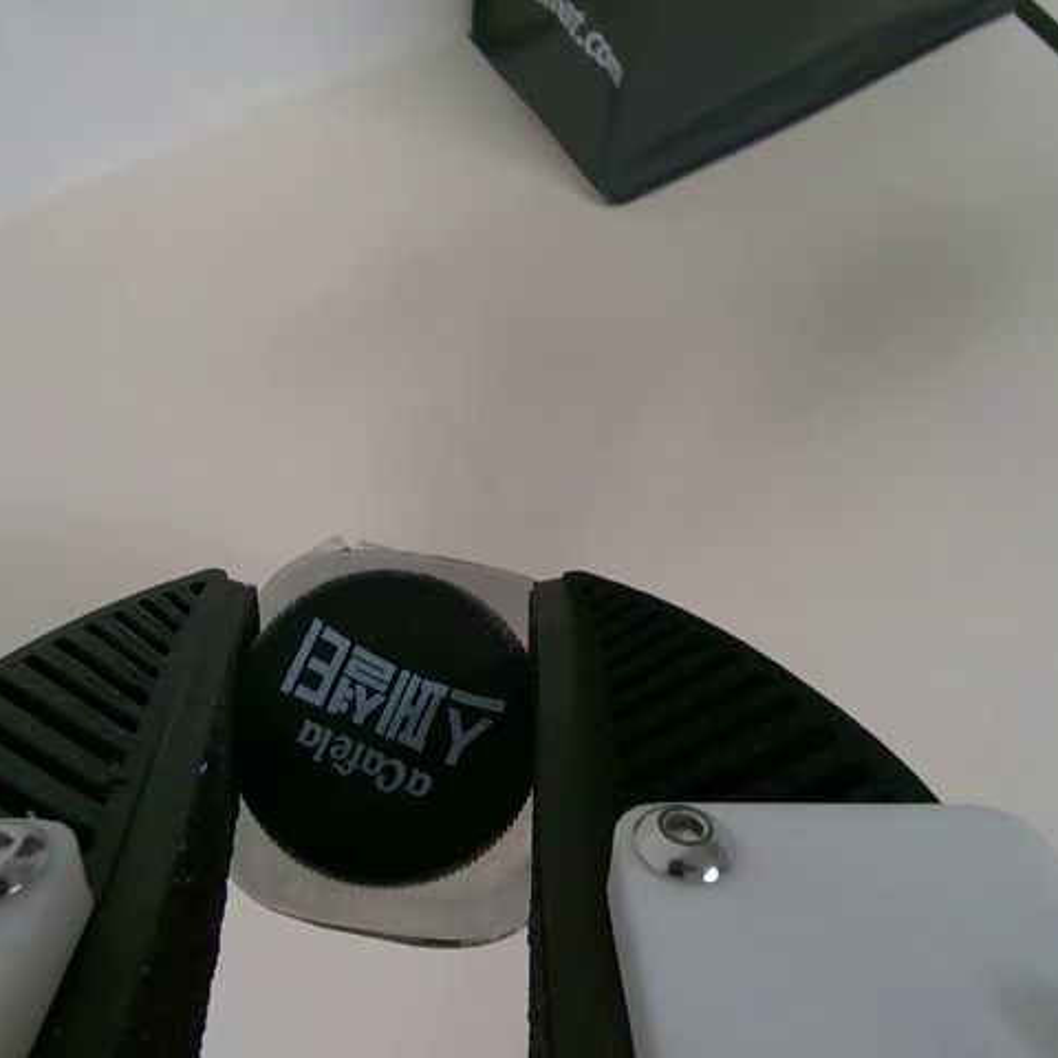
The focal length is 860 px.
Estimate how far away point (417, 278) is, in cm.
39.3
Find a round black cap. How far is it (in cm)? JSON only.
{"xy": [382, 737], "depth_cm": 10.4}
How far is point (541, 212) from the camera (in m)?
0.41
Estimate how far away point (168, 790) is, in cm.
8.1
